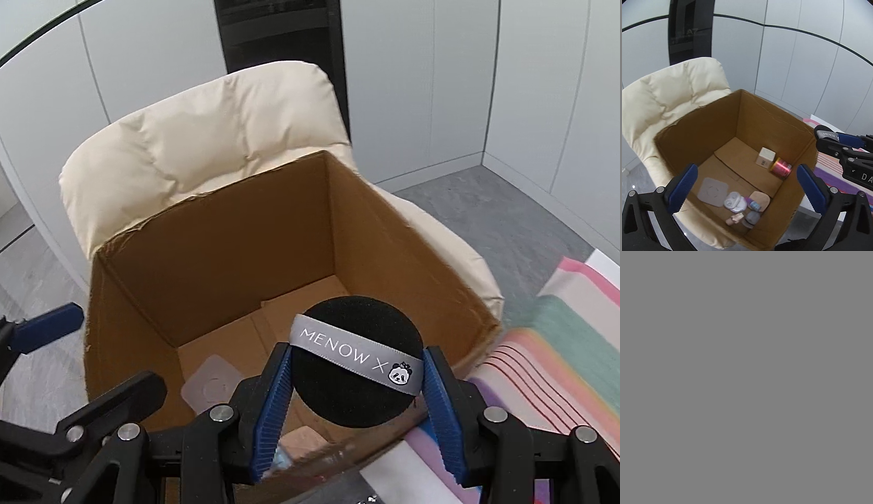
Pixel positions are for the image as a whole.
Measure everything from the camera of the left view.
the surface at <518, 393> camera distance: 285 millimetres.
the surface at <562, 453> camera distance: 50 millimetres.
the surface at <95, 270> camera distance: 285 millimetres.
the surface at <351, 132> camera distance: 1102 millimetres.
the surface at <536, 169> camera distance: 1119 millimetres.
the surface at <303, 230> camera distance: 423 millimetres.
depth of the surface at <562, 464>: 47 millimetres.
